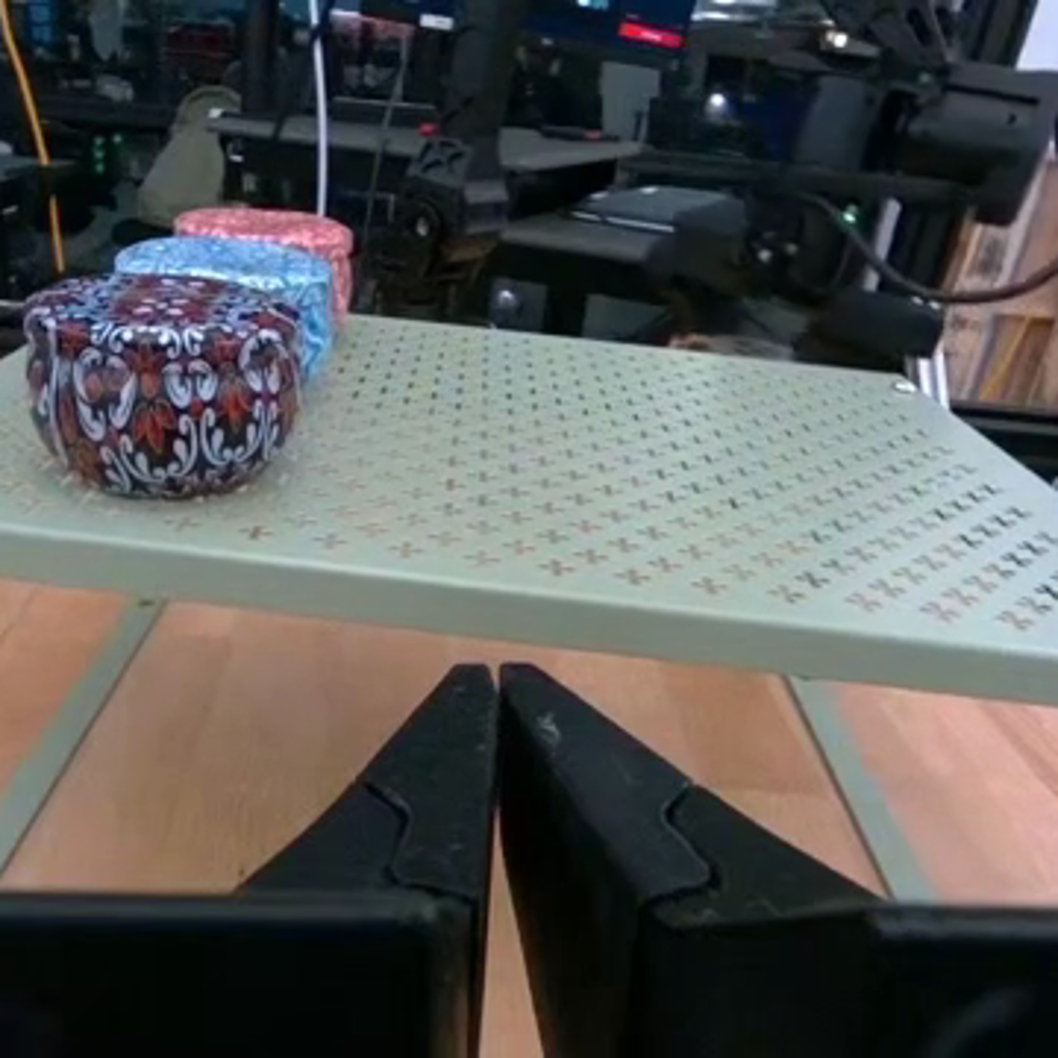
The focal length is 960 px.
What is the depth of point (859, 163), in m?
0.529
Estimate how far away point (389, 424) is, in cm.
25.8
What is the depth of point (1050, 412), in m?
0.851
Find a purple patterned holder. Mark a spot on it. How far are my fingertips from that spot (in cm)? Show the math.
Where the fingertips would meet: pixel (487, 703), depth ≈ 11.0 cm
Purple patterned holder: pixel (166, 351), depth ≈ 18.2 cm
Ahead = object depth − fingertip depth = 18.2 − 11.0 = 7.2 cm
Right of the fingertips ≈ -5.5 cm
Down from the fingertips ≈ -5.5 cm
Straight-line distance = √(ahead² + right² + down²) = √(7.2² + (-5.5)² + (-5.5)²) = 10.6 cm
